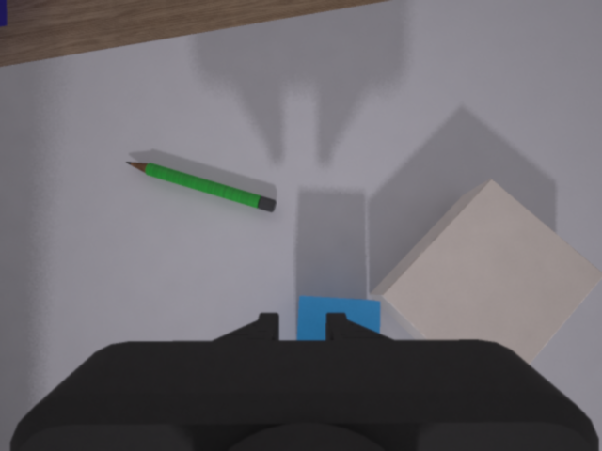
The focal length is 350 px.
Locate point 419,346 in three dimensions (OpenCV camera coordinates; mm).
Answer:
(32, 32, 93)

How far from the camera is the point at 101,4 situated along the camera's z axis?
1.297 metres

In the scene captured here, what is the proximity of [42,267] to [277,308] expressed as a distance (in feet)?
0.528

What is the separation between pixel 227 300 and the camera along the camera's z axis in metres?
0.226

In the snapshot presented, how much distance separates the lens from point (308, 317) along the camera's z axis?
0.595 feet

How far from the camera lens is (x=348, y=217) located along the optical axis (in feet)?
0.770

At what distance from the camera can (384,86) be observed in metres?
0.252

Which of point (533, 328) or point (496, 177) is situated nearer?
point (533, 328)

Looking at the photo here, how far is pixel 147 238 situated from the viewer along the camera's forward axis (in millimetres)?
235

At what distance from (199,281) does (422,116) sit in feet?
0.633

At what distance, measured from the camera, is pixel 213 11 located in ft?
4.199

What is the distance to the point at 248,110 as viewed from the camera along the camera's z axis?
25.1 centimetres

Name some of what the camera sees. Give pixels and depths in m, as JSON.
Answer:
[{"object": "pen", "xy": [206, 186], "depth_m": 0.231}, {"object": "box", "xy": [488, 276], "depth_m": 0.188}]

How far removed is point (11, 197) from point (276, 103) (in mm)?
197

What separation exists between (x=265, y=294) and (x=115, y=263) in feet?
0.340

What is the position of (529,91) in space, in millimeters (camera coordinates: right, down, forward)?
(164, -97, 249)

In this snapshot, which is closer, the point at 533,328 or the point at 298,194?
the point at 533,328

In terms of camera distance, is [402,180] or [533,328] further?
[402,180]
